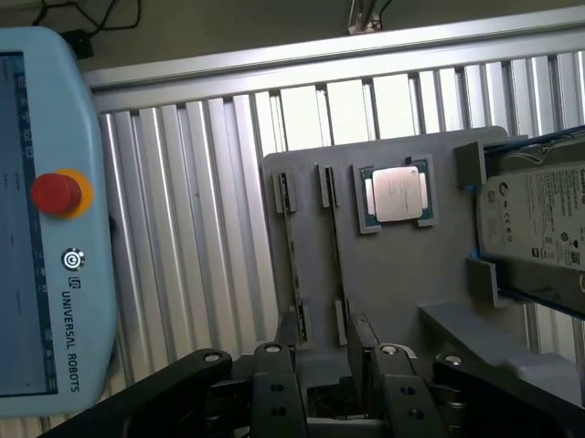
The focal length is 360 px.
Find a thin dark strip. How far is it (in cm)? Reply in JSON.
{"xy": [292, 264], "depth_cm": 30.0}
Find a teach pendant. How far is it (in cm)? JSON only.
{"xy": [45, 220], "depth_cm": 26.7}
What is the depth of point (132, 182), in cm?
30.7
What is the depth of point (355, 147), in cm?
30.0
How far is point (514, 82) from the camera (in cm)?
30.6
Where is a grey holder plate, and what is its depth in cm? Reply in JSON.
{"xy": [393, 274], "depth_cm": 30.4}
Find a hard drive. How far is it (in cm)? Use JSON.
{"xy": [539, 224], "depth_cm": 22.4}
